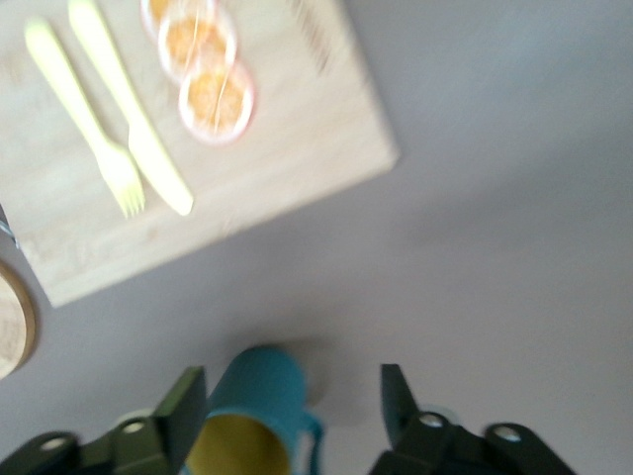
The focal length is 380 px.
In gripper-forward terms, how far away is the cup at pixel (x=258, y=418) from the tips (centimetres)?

7.3

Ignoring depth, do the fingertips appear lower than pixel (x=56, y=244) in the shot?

yes

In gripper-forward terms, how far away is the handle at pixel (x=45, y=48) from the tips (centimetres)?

15.8

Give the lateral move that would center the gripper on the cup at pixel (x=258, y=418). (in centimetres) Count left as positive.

+2.7

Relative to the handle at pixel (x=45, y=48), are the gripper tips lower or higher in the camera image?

lower

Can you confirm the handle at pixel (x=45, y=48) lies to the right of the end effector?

no

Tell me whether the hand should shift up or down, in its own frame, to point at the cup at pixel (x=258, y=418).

down

